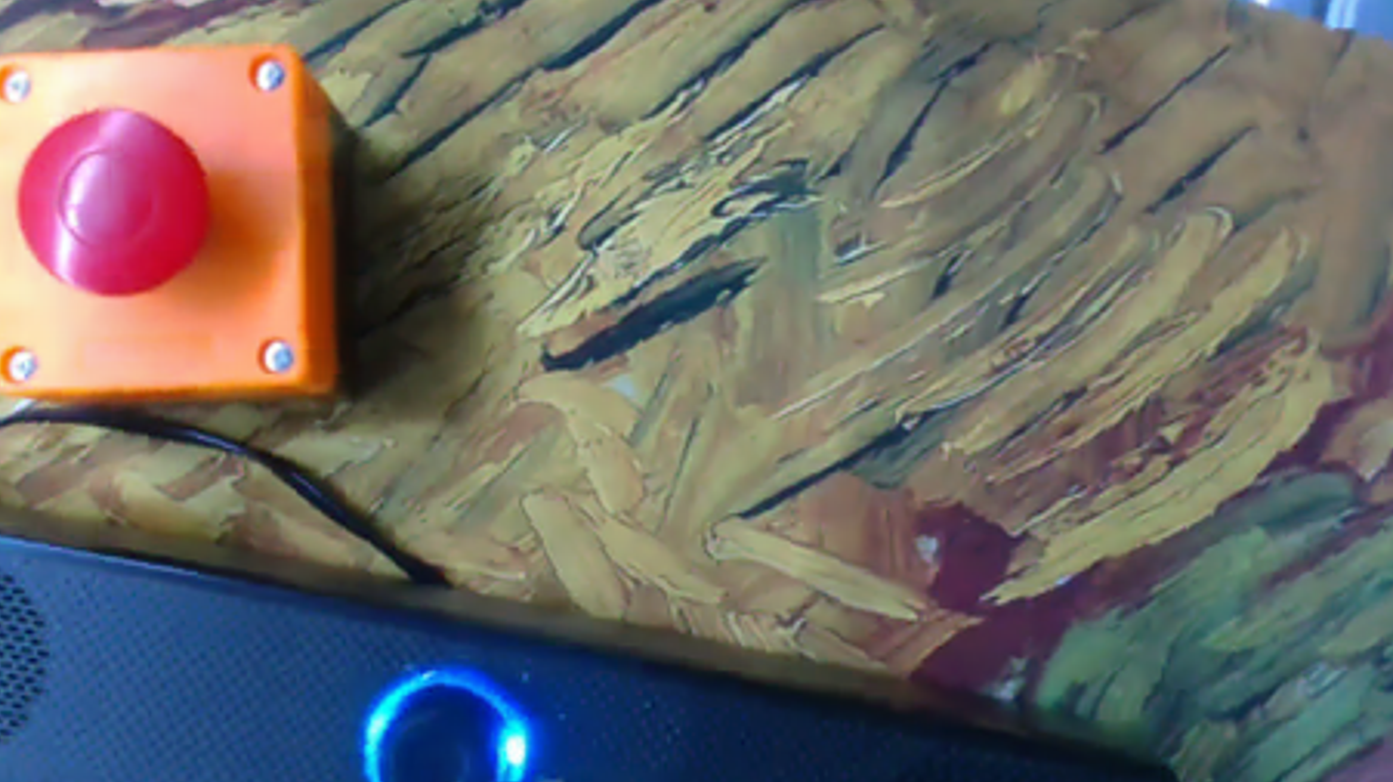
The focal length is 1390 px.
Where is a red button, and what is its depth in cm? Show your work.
Pixel: (115, 177)
Endpoints: (20, 202), (208, 202)
Apparent span = 208 - 20 = 188 px
True span ~ 3.9 cm
Distance from the camera = focal length * true span / apparent span = 1390 * 3.9 / 188 = 28.8 cm
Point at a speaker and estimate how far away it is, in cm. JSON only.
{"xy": [106, 669], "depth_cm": 32.1}
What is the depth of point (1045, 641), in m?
0.362
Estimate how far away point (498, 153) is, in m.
0.375
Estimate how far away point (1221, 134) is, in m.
0.366
